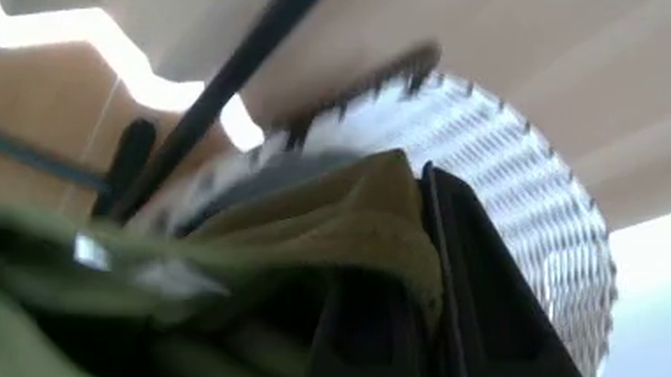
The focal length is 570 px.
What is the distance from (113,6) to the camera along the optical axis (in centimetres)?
65.4

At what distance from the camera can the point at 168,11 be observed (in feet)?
2.115

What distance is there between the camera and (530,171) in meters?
0.523

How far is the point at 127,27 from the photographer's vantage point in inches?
26.74

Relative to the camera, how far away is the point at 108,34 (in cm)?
69.1
